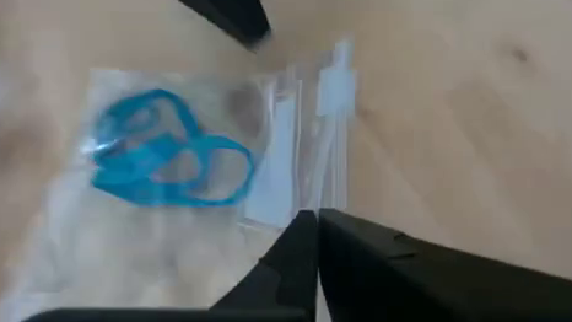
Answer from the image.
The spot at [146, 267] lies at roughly 15.8 centimeters from the camera.
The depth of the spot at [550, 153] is 12.2 centimeters.
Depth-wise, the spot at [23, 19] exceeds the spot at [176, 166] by 8.3 centimeters.
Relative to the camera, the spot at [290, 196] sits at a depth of 14.9 centimeters.
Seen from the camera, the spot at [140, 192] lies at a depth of 17.0 centimeters.
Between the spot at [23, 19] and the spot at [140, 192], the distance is 17.1 centimeters.
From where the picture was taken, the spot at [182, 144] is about 17.1 centimeters away.
